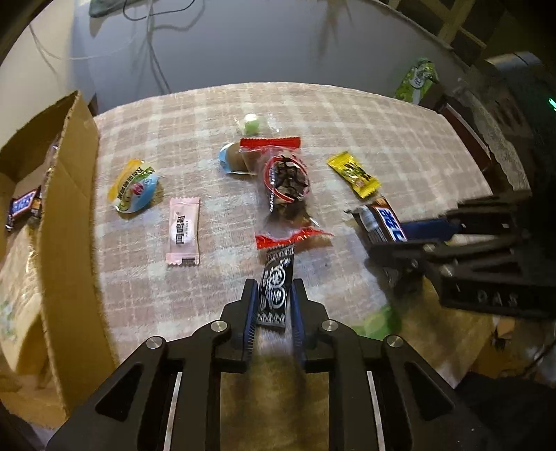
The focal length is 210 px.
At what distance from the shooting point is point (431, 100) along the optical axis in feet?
1.938

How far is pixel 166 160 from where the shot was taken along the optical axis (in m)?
0.151

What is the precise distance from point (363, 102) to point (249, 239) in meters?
0.259

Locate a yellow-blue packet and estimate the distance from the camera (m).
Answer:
(135, 187), 0.122 m

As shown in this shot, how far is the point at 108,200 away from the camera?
12.9 centimetres

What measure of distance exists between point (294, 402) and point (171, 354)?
0.088m

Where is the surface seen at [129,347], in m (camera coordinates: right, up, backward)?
(-0.089, -0.071, -0.095)

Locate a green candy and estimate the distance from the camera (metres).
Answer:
(252, 123), 0.172 metres

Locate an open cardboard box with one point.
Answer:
[68,215]

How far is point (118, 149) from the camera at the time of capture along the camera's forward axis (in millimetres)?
147

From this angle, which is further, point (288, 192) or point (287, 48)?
point (287, 48)

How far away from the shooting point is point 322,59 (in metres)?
0.512

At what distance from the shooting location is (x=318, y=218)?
6.09 inches

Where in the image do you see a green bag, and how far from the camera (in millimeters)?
[417,81], 531 millimeters

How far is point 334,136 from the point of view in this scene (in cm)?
19.8

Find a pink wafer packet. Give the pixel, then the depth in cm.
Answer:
[184, 231], 13.1 cm

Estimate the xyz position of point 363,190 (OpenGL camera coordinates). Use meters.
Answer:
(0.076, 0.035, -0.169)

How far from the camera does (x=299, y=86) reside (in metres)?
0.228

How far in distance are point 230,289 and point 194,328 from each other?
32 millimetres

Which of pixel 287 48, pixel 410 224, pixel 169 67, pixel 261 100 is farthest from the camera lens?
pixel 287 48

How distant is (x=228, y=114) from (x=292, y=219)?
128mm

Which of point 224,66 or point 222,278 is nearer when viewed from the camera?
point 222,278
